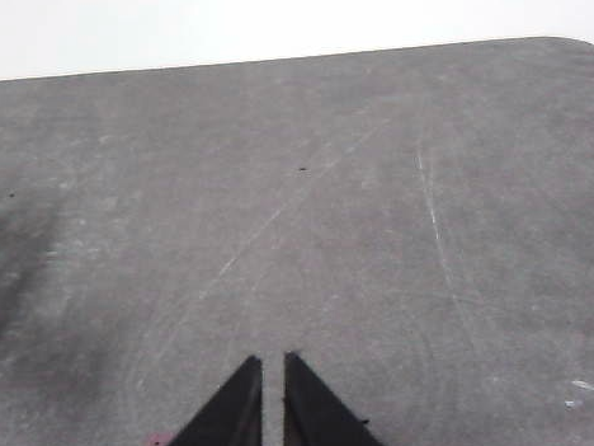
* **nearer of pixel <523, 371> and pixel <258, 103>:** Pixel <523, 371>
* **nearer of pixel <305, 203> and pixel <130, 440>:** Pixel <130, 440>
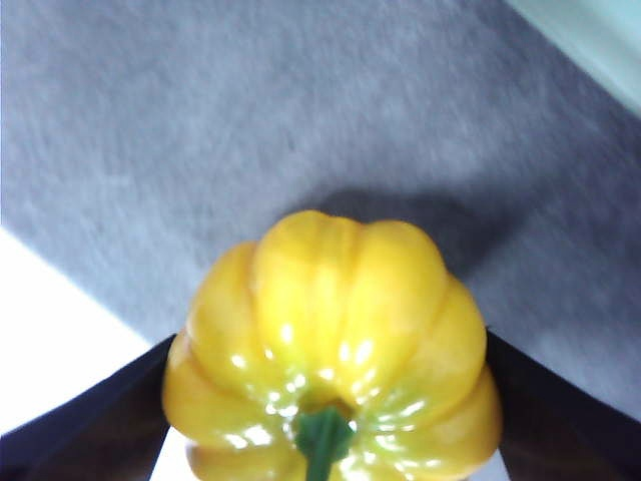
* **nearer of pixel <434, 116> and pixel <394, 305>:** Pixel <394, 305>
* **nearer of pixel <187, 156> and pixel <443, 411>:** Pixel <443, 411>
